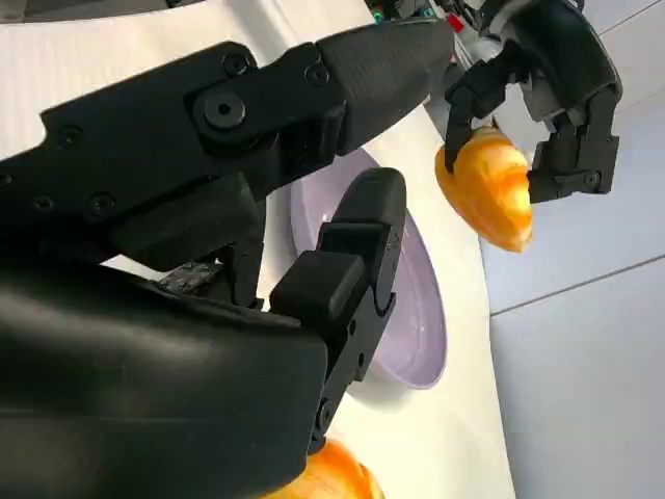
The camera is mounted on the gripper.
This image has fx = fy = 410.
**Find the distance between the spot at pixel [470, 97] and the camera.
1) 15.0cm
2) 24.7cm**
2

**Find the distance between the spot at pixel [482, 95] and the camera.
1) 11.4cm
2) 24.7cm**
2

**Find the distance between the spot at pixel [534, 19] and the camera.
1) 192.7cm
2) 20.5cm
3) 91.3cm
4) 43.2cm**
2

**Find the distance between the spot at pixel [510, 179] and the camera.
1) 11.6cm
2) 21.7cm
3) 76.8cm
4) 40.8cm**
2

